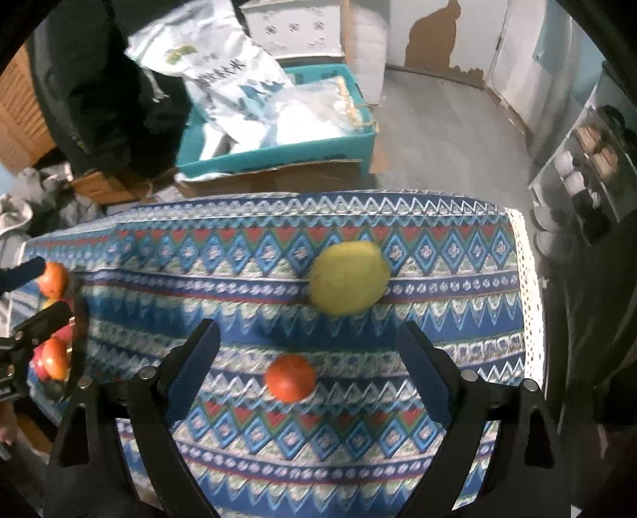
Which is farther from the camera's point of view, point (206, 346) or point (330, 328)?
point (330, 328)

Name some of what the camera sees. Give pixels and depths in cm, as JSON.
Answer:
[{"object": "yellow-green pear-like fruit", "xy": [349, 277], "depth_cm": 21.1}, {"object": "patterned blue cloth-covered bench", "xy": [398, 458], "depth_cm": 18.4}, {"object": "small round orange tangerine", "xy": [290, 378], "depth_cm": 20.4}]

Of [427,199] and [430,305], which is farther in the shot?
[427,199]

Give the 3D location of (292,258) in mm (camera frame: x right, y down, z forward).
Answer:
(-17, 1, 279)

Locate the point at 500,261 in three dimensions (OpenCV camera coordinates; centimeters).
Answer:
(24.0, 0.5, 23.8)

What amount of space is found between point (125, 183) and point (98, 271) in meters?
0.618

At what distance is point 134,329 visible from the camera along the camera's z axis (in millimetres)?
252

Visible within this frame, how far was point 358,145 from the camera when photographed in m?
0.375

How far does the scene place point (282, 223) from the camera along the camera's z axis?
27.9 cm

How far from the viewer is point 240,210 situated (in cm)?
28.5

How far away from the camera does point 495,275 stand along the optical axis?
0.237 metres

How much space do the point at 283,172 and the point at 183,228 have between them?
0.677 feet

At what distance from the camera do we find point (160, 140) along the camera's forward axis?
22.04 inches

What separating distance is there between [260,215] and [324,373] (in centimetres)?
19.0

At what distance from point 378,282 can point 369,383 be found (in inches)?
4.33

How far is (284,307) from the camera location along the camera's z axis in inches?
10.49

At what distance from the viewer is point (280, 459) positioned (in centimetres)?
19.5

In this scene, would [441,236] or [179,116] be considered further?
[179,116]
